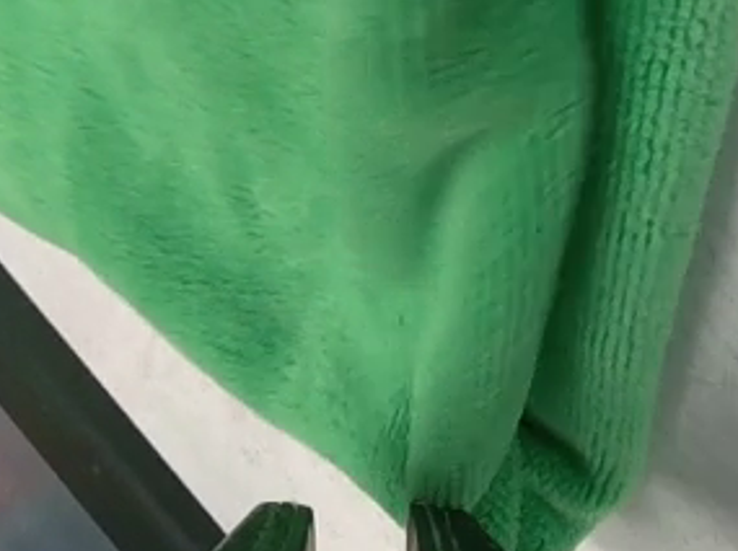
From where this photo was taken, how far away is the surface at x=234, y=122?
0.15 meters
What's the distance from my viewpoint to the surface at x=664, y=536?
0.15 meters
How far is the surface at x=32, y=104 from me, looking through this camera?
0.18 meters
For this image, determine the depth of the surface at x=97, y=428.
0.35 meters
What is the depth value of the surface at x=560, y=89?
0.11 meters
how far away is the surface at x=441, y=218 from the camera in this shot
0.12 meters
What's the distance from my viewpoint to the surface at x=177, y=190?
0.17 meters
